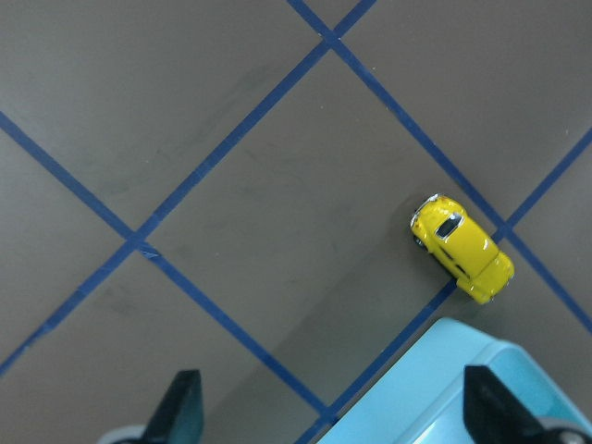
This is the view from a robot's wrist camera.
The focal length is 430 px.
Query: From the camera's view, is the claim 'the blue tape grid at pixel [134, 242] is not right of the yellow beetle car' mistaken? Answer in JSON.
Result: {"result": "no"}
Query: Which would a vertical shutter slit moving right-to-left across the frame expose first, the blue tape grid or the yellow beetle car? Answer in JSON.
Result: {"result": "the yellow beetle car"}
